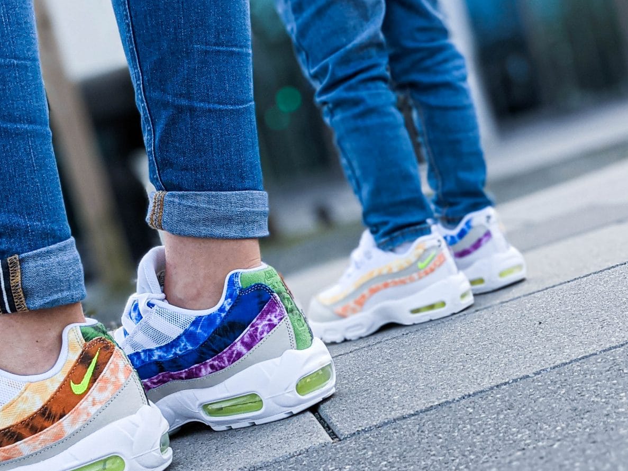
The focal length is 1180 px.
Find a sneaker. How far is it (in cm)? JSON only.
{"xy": [225, 351], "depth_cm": 93.5}
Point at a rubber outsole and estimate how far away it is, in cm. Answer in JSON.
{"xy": [255, 385], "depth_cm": 93.4}
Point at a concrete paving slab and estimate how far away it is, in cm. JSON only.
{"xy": [549, 333], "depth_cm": 98.6}
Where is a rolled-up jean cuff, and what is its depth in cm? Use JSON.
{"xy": [18, 281], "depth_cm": 81.2}
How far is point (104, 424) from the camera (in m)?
0.862
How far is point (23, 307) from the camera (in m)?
0.820
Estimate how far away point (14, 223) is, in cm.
80.8
